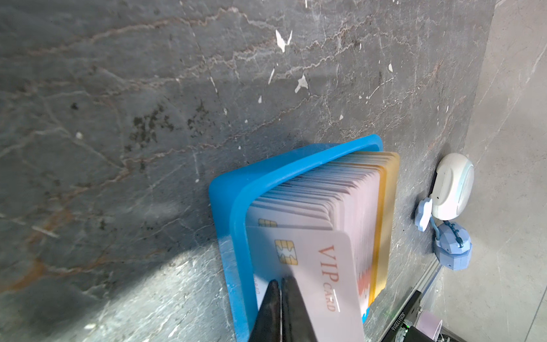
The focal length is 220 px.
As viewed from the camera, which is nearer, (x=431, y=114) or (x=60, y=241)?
(x=60, y=241)

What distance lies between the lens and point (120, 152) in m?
0.078

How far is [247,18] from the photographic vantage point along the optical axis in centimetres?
9.7

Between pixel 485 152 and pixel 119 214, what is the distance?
64.9 centimetres

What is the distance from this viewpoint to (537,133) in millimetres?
400

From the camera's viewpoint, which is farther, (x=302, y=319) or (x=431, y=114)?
(x=431, y=114)

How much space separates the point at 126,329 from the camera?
93 millimetres

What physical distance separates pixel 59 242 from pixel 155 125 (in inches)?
1.84

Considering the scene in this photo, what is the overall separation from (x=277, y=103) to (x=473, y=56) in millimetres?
423

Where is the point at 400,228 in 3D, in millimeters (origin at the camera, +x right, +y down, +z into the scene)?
(171, 73, 288)

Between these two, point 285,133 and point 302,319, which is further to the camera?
point 285,133

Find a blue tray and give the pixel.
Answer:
[230,199]

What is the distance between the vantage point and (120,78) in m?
0.074

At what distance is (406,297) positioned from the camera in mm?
397

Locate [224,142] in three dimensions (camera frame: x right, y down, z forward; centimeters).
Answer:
(-2.3, -1.3, 10.2)

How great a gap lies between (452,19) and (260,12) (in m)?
0.290

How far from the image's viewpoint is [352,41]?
14.5 cm

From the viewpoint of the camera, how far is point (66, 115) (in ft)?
0.223
